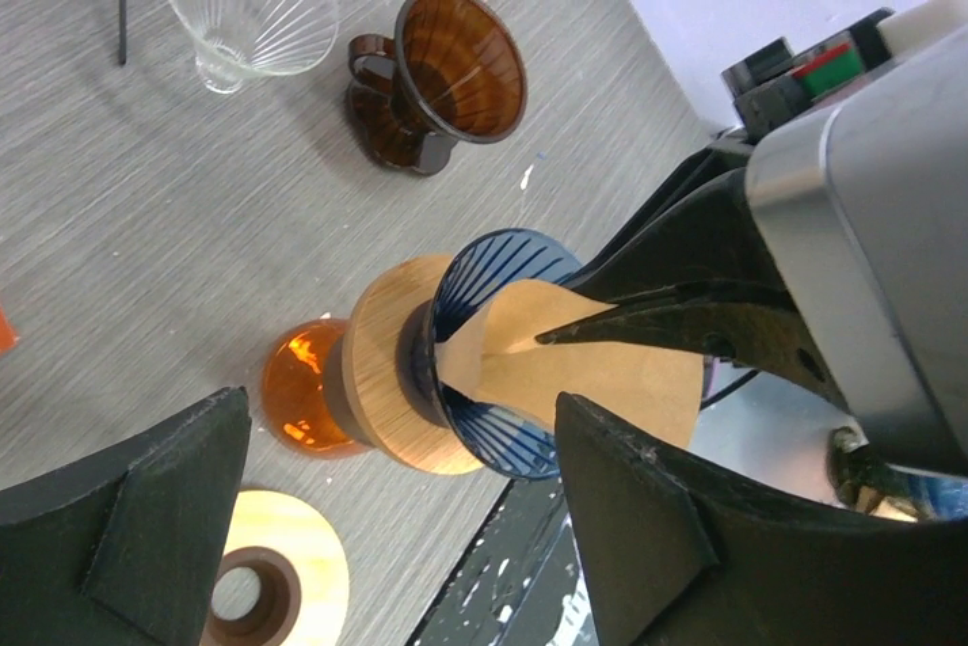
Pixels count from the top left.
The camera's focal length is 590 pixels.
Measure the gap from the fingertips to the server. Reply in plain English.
22.2 centimeters away.

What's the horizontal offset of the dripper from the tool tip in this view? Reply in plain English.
Roughly 3.9 centimeters to the right.

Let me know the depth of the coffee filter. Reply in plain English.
19.7 centimeters or so.

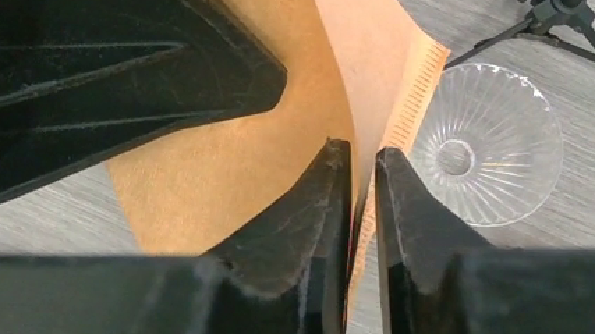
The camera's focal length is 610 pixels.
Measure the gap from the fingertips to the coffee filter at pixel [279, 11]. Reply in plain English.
4.1 centimeters away.

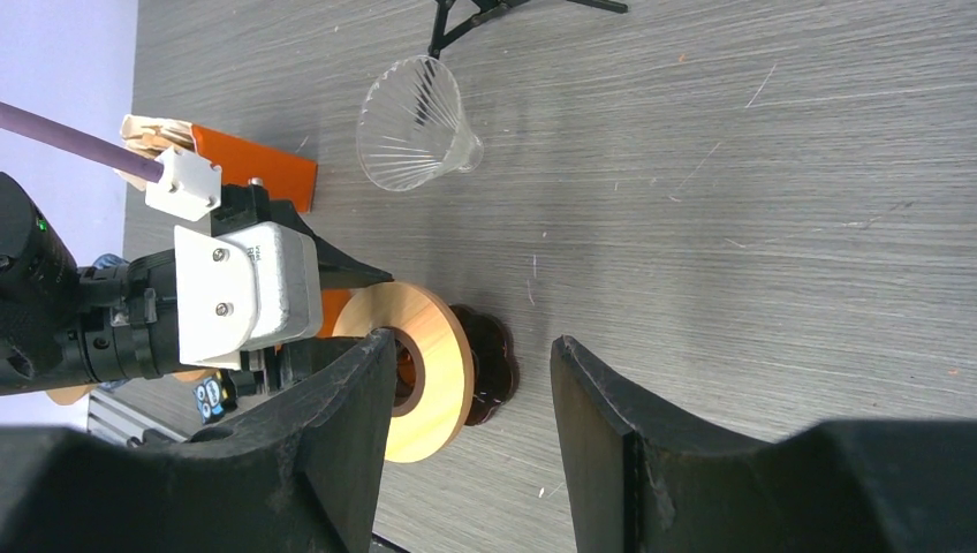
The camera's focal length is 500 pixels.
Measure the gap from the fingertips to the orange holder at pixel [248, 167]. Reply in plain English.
39.3 centimeters away.

